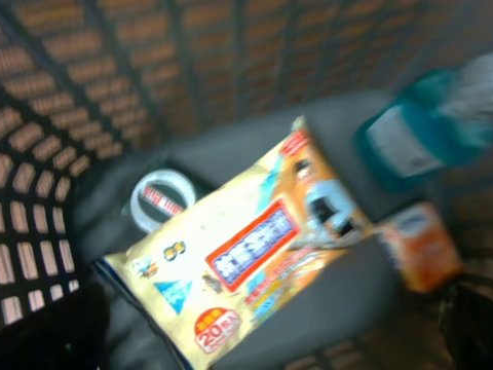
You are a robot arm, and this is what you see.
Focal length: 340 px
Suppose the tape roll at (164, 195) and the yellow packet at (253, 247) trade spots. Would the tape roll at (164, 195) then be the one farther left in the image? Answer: No.
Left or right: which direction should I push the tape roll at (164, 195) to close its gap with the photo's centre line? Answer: Right.
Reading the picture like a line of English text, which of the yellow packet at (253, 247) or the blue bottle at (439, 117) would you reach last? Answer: The blue bottle.
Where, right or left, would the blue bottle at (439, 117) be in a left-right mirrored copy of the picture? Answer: Left.
